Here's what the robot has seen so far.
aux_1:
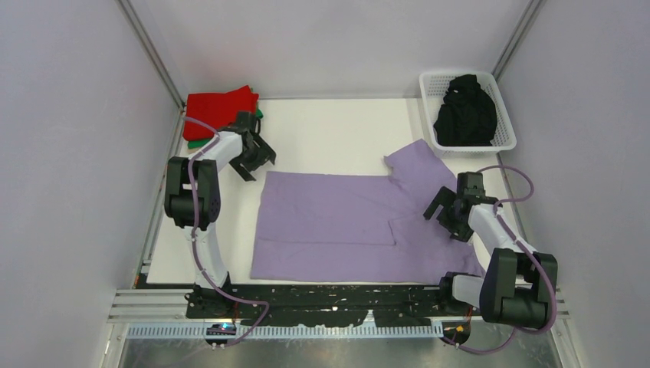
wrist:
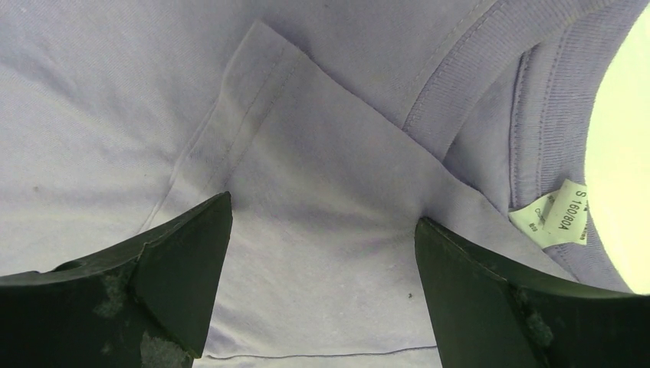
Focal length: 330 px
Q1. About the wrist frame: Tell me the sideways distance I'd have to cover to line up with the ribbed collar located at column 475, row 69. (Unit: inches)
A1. right: 2 inches

